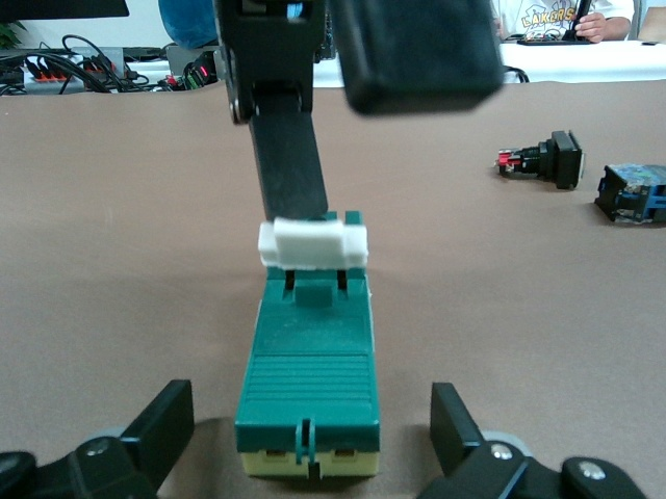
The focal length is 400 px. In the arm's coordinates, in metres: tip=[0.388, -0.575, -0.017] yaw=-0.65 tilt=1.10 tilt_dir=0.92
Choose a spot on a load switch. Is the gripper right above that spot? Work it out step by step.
Load switch: pixel (307, 384)
Going straight down, the gripper lands at: (310, 406)
Gap right in the image ≈ 0.002 m
Gap up in the image ≈ -0.019 m, after correcting for the viewing angle (in raw pixels, the point is above the landing spot)
Image right, in the arm's axes = (cos(yaw), sin(yaw)) = (cos(-0.65), sin(-0.65)) = (0.796, -0.605)
Image up, in the arm's axes = (-sin(yaw), cos(yaw)) = (0.605, 0.796)
Move = gap right × image right + gap up × image up = 0.002 × (0.796, -0.605) + (-0.019) × (0.605, 0.796) = (-0.010, -0.016) m
New position = tip + move = (0.388, -0.575) + (-0.010, -0.016) = (0.378, -0.591) m
Length of the move = √((-0.010)² + (-0.016)²) = 0.019 m
Lined up (within 0.02 m)? 0.019 < 0.02, so yes
